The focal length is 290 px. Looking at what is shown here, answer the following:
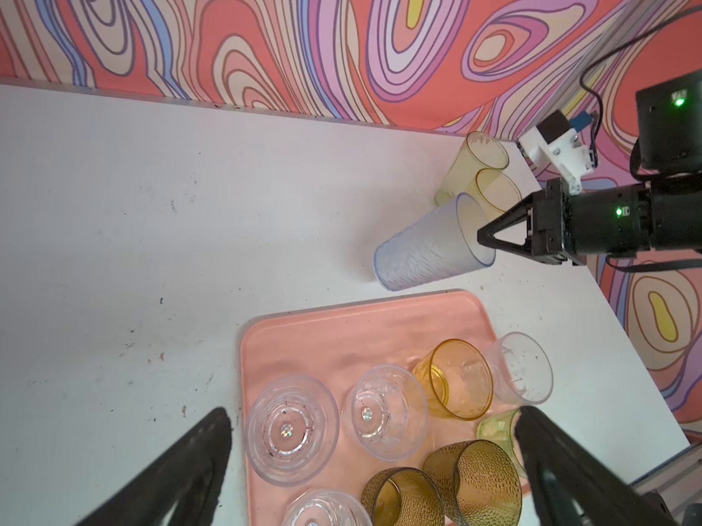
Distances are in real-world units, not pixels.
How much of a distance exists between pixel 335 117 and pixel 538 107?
547 millimetres

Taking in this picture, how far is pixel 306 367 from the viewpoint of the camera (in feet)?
1.255

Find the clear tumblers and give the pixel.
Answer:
[292,427]

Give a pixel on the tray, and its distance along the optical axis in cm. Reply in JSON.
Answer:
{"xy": [360, 328], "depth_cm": 42.4}

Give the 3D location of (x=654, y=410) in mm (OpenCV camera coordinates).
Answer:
(540, 245, 488)

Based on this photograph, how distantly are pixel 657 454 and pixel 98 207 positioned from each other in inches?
35.92

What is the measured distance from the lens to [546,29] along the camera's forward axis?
583mm

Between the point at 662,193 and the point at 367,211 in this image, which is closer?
the point at 662,193

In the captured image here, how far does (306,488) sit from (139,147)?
502 mm

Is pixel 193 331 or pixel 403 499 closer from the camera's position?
pixel 403 499

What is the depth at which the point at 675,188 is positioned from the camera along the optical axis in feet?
0.710

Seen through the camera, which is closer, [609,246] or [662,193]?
[662,193]

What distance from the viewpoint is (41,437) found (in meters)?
0.301

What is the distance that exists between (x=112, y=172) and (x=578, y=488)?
568 mm

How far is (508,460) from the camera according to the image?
29.2 cm

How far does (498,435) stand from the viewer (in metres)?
0.345

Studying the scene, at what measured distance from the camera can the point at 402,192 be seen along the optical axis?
58.0cm

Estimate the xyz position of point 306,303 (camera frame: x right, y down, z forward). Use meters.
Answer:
(-0.062, 0.053, 0.425)

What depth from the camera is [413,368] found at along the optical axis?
1.366ft
